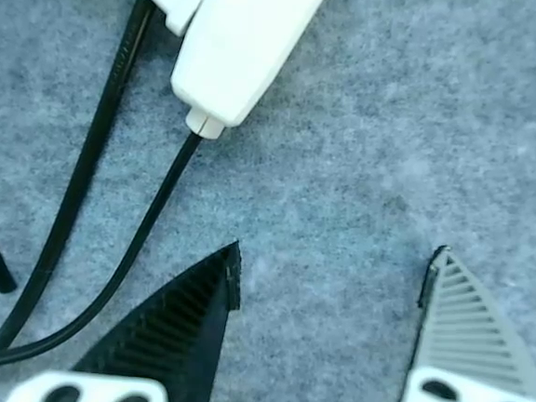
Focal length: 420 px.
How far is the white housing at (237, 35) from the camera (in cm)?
8.6
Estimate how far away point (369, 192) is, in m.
0.119
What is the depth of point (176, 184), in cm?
12.2
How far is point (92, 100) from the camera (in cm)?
11.9
